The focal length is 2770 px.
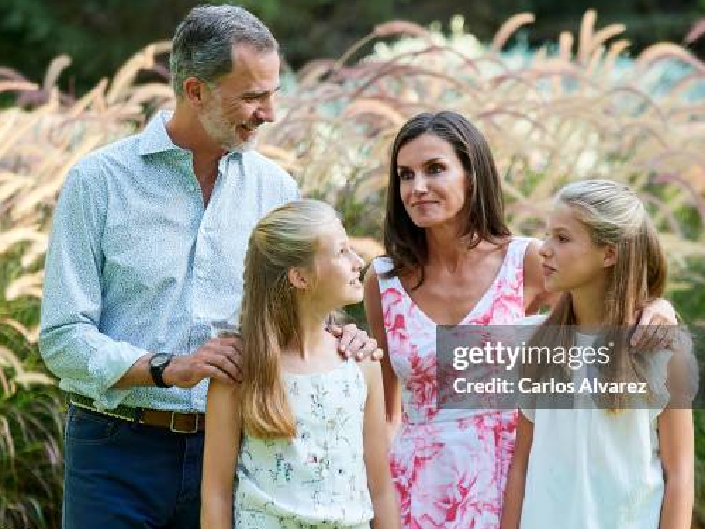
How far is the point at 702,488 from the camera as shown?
13314 millimetres

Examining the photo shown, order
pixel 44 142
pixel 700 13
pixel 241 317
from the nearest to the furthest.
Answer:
pixel 241 317
pixel 44 142
pixel 700 13

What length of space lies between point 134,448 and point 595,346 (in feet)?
4.21

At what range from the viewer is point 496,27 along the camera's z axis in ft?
141

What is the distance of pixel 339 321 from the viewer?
26.0 feet

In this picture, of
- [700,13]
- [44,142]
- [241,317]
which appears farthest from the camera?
[700,13]

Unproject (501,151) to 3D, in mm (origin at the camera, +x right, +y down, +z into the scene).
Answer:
(742, -564, 13805)

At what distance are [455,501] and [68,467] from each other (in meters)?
1.12

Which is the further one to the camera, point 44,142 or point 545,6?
point 545,6

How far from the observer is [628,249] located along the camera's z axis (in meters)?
7.51

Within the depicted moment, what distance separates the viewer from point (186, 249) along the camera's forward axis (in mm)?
7400

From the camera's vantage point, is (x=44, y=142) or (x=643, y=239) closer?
(x=643, y=239)

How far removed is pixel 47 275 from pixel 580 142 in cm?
829

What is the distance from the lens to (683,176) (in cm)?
1459

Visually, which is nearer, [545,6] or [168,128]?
[168,128]

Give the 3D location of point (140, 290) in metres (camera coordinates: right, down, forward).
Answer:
(-0.56, 0.07, 7.30)

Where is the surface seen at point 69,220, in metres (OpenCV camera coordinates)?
(-0.74, -0.12, 7.25)

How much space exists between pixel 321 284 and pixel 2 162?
687cm

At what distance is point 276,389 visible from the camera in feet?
23.1

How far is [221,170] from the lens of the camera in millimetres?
7584

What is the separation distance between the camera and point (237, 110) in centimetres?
732

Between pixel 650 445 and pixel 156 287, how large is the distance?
1.37 m

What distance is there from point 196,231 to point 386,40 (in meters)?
35.5
